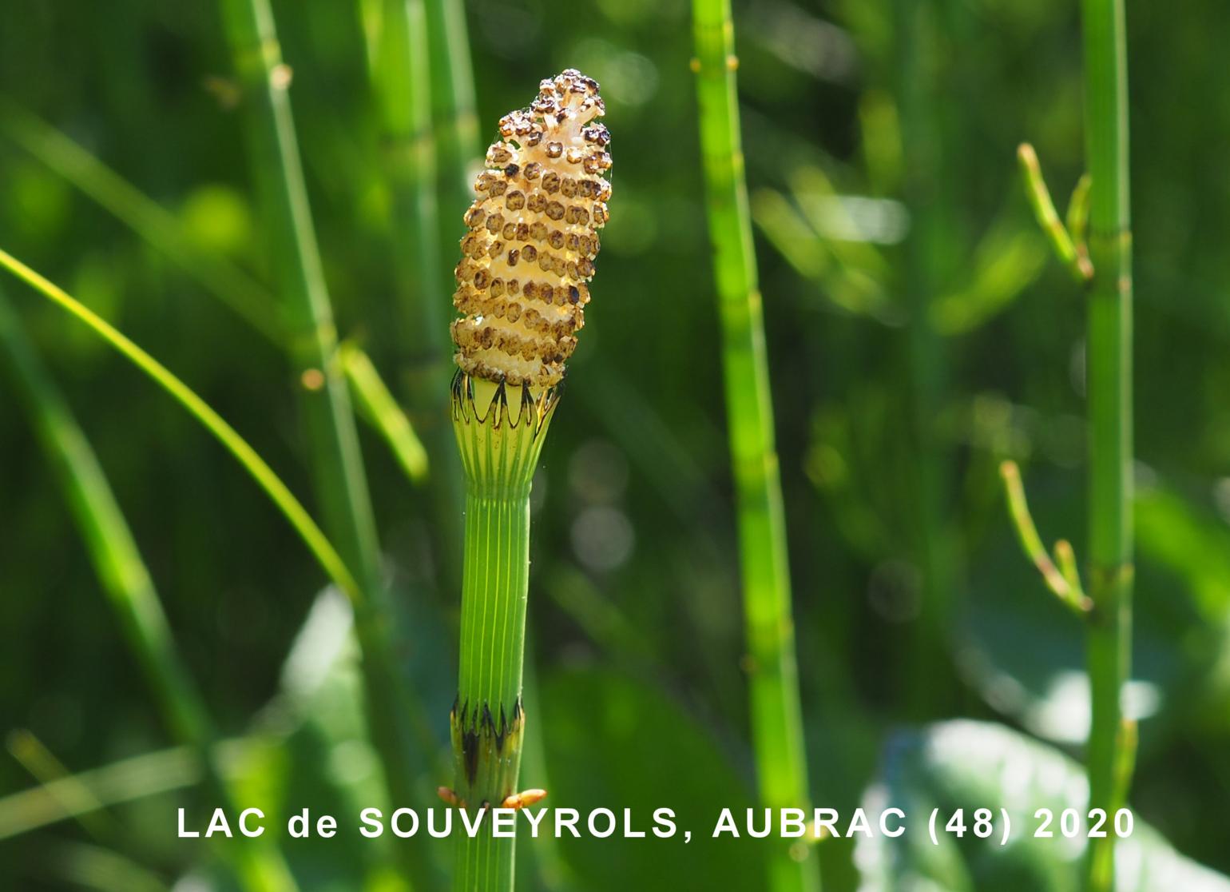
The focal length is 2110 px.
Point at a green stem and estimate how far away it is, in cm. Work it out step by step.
Position in the image: (494, 609)
Opposite edges: (480, 890), (502, 388)
Size in the image = √((502 − 480)² + (890 − 388)²) = 502 px
Physical size ≈ 3.3 cm
Depth = focal length × physical size ÷ size in the image = 2110 × 3.3 ÷ 502 = 13.9 cm
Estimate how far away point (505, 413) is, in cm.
13.7
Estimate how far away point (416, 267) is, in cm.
18.6
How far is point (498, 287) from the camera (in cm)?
13.2
